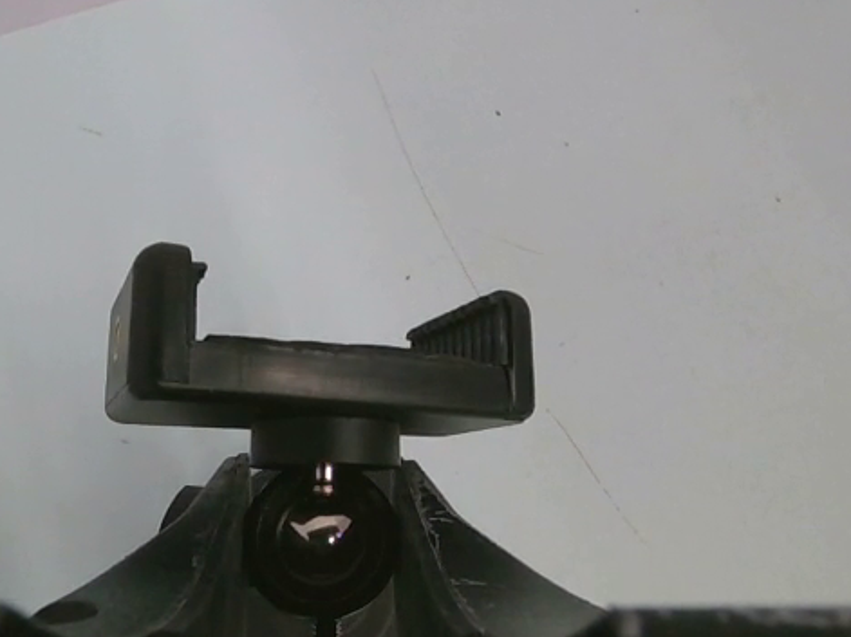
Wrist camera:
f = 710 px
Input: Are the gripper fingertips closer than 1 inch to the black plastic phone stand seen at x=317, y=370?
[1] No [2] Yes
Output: 1
